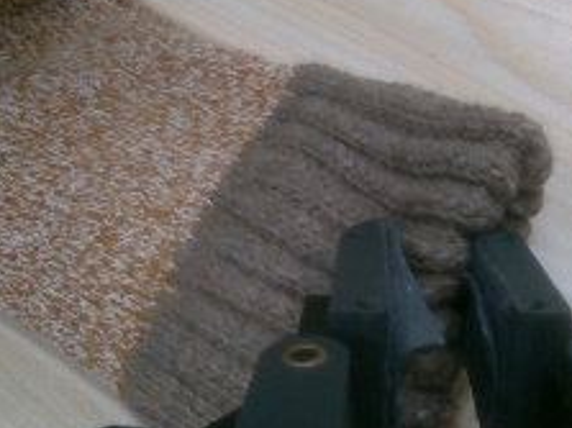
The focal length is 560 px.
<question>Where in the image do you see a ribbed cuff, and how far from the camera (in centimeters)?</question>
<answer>(396, 165), 10.5 cm</answer>
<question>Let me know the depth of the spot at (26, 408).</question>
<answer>Approx. 14.5 cm</answer>
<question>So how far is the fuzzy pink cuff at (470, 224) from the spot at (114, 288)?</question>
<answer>The camera can't see the fuzzy pink cuff from here.</answer>
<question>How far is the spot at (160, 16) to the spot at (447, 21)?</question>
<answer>Approx. 8.9 cm</answer>
